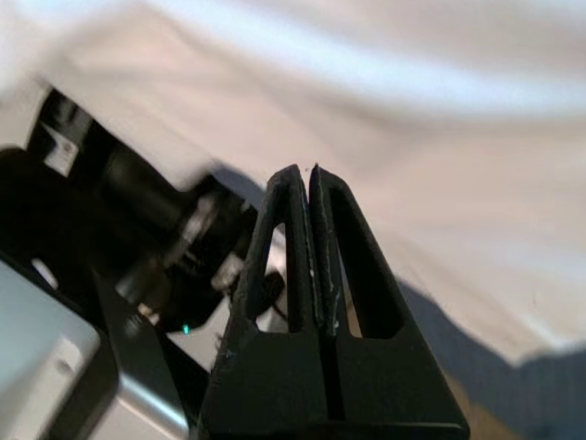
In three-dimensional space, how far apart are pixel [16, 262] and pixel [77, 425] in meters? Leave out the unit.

0.120

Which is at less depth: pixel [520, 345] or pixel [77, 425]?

pixel [520, 345]

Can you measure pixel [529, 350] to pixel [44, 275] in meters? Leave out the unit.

0.294

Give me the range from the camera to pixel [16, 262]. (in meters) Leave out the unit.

0.332

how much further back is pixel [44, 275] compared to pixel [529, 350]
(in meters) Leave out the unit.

0.122

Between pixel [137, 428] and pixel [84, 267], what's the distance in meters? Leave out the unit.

0.133

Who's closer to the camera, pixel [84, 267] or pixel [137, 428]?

pixel [137, 428]

